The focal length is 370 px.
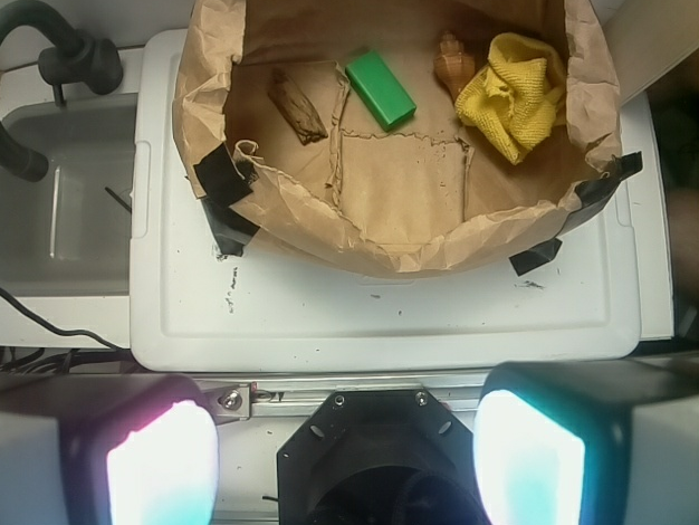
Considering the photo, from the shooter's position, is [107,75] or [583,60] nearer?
[583,60]

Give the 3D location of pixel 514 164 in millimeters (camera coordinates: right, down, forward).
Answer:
(132, -78, 297)

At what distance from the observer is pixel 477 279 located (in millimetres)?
294

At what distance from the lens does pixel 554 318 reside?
293mm

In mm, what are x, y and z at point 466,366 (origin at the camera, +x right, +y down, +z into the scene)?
(91, 81, 288)

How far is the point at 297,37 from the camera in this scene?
298 mm

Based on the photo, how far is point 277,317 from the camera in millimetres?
286

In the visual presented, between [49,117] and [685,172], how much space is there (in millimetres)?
601

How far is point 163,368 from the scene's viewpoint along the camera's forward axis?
0.280 meters

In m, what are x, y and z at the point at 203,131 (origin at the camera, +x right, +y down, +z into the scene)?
(-0.071, -0.064, 0.175)

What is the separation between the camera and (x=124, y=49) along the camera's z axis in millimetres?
327

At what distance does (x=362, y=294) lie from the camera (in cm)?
29.0

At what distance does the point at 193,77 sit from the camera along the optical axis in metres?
0.193

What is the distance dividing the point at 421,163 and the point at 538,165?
3.55 inches

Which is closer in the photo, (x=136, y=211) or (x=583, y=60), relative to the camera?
(x=583, y=60)

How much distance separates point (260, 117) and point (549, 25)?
0.720 feet

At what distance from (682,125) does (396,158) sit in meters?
0.271

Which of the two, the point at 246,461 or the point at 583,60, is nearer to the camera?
the point at 583,60

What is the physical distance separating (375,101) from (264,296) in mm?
180

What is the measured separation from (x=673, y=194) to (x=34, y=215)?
618 millimetres

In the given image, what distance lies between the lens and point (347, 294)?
29.0 cm
